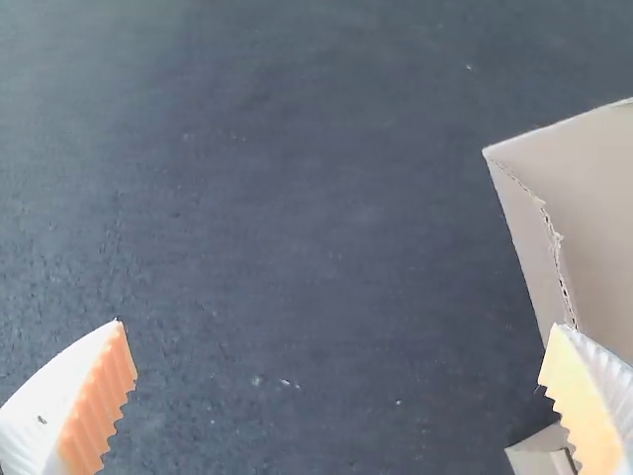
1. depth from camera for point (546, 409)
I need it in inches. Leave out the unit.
11.2
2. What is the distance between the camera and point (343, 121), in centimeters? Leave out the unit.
35.8
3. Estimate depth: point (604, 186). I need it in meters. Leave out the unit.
0.178
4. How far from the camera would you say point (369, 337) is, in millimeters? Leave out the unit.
305
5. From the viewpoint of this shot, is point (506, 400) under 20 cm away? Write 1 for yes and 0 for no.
0
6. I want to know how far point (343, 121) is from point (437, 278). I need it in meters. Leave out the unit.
0.123
